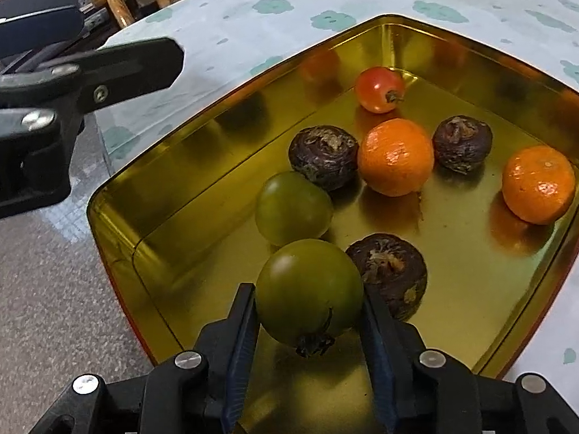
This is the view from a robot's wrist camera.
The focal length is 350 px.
**Could you tell me the width of the red tomato near column 379, row 90?
Options: 54 millimetres | 32 millimetres**
32 millimetres

**Who's closer to the camera, the red tomato near column 379, row 90 or the green tomato near column 311, row 290?
Options: the red tomato | the green tomato**
the green tomato

**Which lies at the greater depth: the gold metal tray near column 523, row 87 or the worktop near column 563, row 59?
Options: the gold metal tray | the worktop**
the worktop

